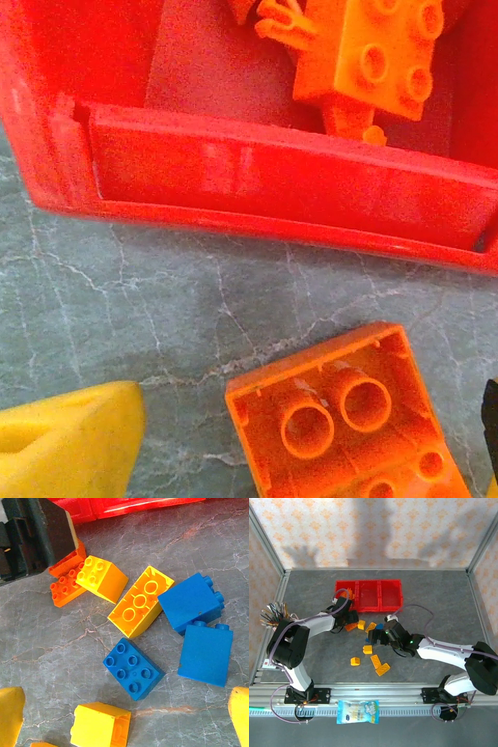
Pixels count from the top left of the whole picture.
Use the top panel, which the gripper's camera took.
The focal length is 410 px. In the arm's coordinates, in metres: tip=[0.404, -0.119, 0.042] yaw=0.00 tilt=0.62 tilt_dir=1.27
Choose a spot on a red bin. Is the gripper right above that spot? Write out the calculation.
Red bin: at (288, 197)
Spot straight below the gripper: (301, 391)
Offset right in the image ≈ -0.005 m
Offset up in the image ≈ 0.046 m
Image right, in the arm's axes = (cos(yaw), sin(yaw)) = (cos(0.00), sin(0.00)) = (1.000, 0.000)
Image up, in the arm's axes = (-sin(yaw), cos(yaw)) = (0.000, 1.000)
Move = offset right × image right + offset up × image up = -0.005 × (1.000, 0.000) + 0.046 × (0.000, 1.000) = (-0.005, 0.046) m
New position = tip + move = (0.404, -0.119) + (-0.005, 0.046) = (0.399, -0.073) m
Length of the move = √((-0.005)² + 0.046²) = 0.046 m
Lined up (within 0.02 m)? 0.046 ≥ 0.02, so no
